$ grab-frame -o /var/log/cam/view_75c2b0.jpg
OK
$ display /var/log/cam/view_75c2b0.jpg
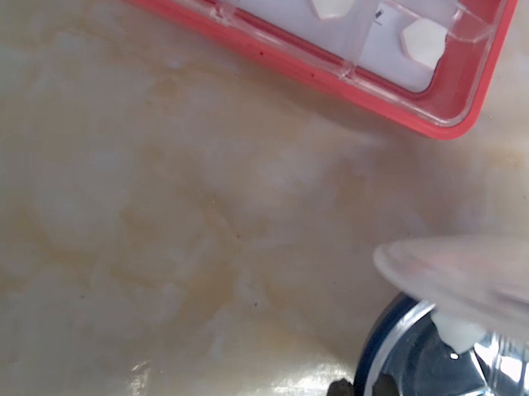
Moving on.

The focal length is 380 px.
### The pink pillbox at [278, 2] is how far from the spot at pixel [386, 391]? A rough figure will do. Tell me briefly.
Around 10 centimeters.

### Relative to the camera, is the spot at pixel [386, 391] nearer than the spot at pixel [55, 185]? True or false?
True.

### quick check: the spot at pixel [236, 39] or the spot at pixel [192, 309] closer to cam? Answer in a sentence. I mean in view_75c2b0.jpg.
That's the spot at pixel [236, 39].

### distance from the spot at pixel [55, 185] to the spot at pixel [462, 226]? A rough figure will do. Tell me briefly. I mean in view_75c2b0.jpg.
Roughly 12 centimeters in a straight line.

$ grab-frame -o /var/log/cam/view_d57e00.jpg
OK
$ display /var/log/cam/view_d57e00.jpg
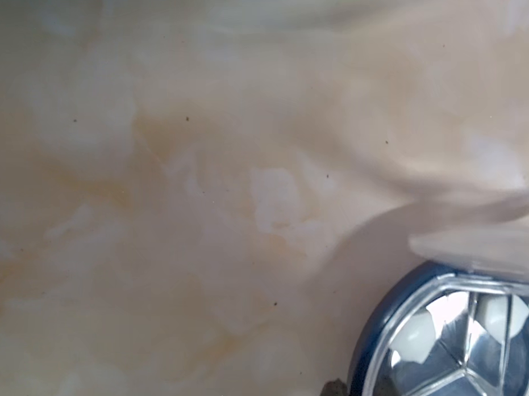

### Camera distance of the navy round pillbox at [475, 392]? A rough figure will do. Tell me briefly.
Close to 10 centimeters.

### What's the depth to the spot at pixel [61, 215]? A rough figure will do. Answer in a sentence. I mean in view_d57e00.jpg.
The spot at pixel [61, 215] sits about 11 centimeters away.

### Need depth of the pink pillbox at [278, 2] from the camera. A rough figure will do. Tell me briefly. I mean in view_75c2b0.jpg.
Looks like 11 centimeters.

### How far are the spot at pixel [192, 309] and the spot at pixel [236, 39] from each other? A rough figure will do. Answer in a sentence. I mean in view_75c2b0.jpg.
My estimate is 7 centimeters.

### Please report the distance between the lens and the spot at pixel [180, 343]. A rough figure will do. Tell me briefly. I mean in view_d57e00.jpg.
Close to 11 centimeters.

